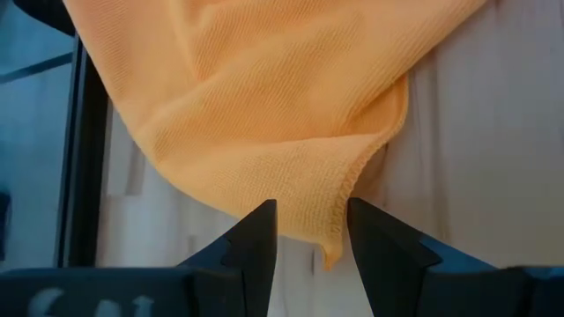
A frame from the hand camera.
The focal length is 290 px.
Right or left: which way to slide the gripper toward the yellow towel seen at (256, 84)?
Left.
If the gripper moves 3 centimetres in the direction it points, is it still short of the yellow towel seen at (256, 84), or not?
Yep.
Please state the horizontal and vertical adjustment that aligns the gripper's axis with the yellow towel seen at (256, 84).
Left by 2.7 centimetres, up by 4.1 centimetres.
